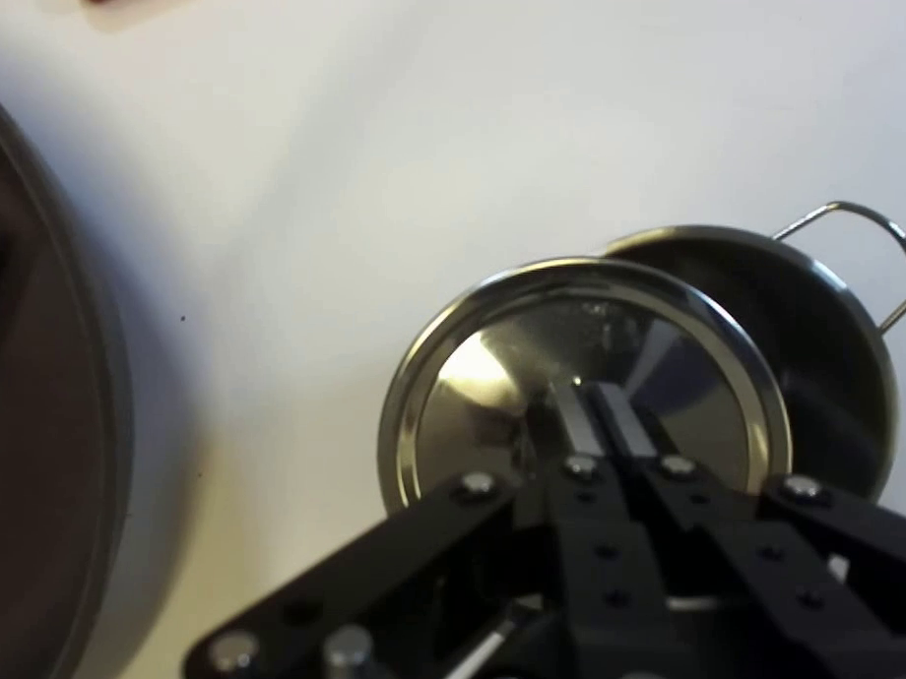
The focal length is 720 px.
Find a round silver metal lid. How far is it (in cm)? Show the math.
Position in the image: (573, 321)
Edges: (389, 388), (770, 370)
Apparent size = √((770 − 389)² + (388 − 370)²) = 381 px
True size ≈ 9.4 cm
Depth = focal length × true size / apparent size = 720 × 9.4 / 381 = 17.8 cm
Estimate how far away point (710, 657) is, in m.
0.087
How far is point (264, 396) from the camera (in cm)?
26.2
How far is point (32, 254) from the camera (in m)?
0.263
